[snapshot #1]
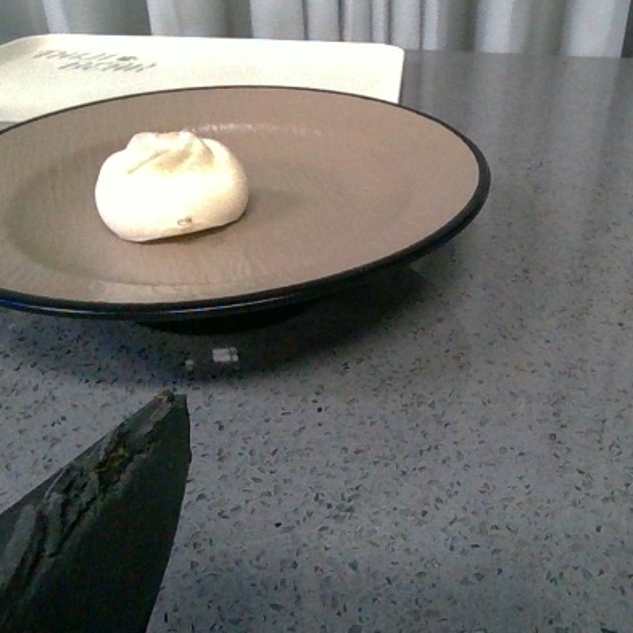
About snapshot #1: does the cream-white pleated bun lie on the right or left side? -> left
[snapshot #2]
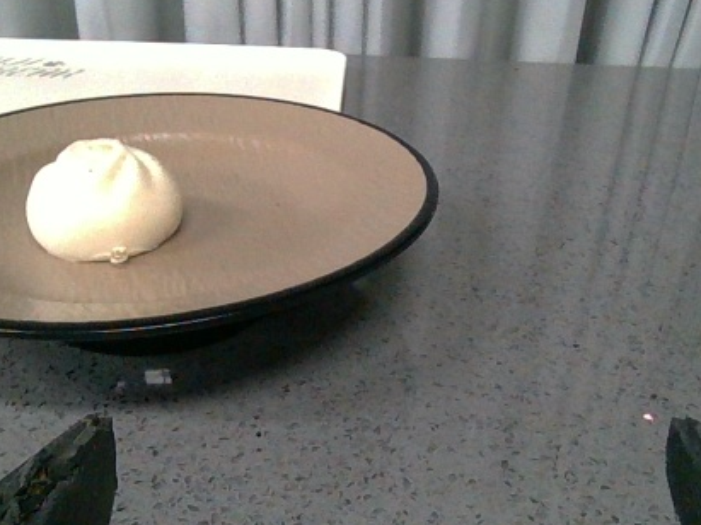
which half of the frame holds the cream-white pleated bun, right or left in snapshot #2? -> left
